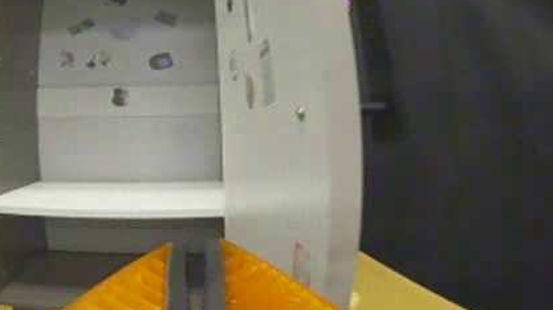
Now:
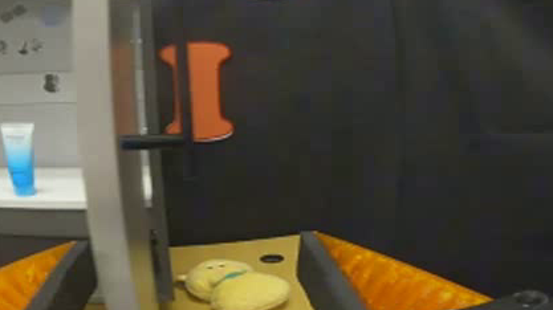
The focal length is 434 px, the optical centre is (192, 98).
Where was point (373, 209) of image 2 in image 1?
[423, 227]
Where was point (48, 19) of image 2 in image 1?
[118, 32]
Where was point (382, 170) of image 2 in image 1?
[433, 187]
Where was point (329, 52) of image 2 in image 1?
[383, 71]
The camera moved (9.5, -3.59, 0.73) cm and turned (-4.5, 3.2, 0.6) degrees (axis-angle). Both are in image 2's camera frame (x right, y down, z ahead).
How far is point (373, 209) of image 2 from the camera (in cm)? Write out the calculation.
In image 1: (423, 227)
Lens distortion: too large to triangulate
Depth ~ 117.8 cm
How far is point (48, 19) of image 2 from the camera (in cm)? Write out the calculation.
In image 1: (118, 32)
Lens distortion: too large to triangulate
Depth ~ 88.4 cm
